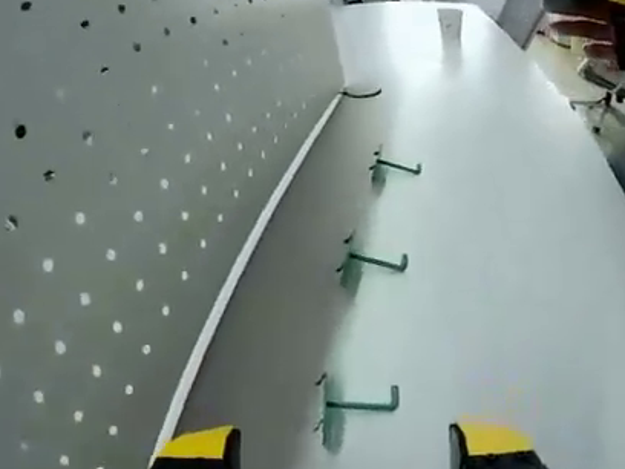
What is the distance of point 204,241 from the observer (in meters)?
0.21

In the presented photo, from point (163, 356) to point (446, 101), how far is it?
42.8 centimetres

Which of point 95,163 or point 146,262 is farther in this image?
point 146,262

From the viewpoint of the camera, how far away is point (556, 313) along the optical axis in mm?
162

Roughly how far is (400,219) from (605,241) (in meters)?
0.18

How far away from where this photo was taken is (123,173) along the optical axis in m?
0.14

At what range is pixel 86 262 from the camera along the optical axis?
0.12 m

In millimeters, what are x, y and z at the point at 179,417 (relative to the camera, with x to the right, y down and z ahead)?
(-90, 115, 174)

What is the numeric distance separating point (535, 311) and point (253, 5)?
31.4cm

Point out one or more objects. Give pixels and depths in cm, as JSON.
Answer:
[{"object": "pegboard", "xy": [77, 180], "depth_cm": 11.6}, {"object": "worktop", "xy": [521, 272], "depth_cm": 19.1}]

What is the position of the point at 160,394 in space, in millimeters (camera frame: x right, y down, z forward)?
(-96, 93, 164)

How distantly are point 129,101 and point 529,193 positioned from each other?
30.4 cm

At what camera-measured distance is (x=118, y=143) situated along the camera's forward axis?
13.6cm

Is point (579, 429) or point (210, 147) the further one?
point (210, 147)

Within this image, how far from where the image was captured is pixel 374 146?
1.096 feet

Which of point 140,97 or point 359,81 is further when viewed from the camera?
point 359,81

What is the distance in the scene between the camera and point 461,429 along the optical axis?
8.5 cm

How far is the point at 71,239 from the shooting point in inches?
4.52
